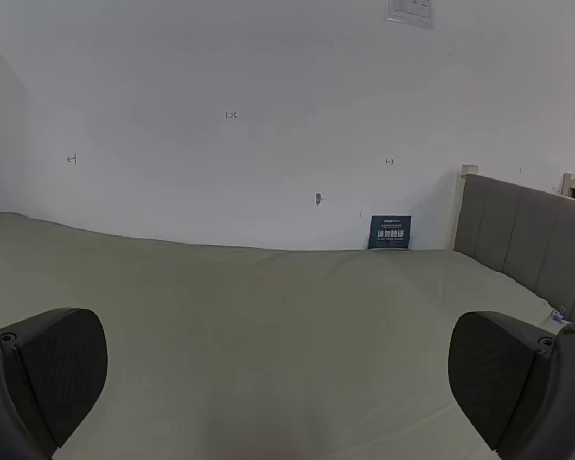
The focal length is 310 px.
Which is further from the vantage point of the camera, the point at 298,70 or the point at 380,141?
the point at 380,141

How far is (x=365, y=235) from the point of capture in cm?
120.4

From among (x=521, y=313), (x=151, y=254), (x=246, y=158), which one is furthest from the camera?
(x=246, y=158)

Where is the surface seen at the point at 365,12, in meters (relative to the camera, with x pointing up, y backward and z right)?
(0.803, -0.935, 0.308)

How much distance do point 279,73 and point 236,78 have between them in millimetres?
155

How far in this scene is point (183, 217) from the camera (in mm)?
1110

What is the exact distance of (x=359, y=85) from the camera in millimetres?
1024

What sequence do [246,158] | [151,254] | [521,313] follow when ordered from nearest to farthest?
[521,313]
[151,254]
[246,158]

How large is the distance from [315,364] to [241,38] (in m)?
1.023

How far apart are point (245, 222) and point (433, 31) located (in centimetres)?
108.2

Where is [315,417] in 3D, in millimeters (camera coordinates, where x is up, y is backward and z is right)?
(-296, -434, 43)

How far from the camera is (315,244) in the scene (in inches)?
47.01

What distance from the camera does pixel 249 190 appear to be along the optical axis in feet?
3.620

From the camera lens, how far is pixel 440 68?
1026 mm

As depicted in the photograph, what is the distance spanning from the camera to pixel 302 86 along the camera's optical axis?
3.306 ft

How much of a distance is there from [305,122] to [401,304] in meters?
0.688

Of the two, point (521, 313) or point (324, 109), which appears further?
point (324, 109)

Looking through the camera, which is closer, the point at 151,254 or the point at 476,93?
the point at 151,254

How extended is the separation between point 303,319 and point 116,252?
64.0 cm

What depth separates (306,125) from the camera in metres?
1.052

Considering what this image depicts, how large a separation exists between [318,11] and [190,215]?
902mm

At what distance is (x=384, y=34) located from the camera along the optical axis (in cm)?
96.8

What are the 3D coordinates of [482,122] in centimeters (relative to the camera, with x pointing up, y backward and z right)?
(42.5, -111.1, 85.9)
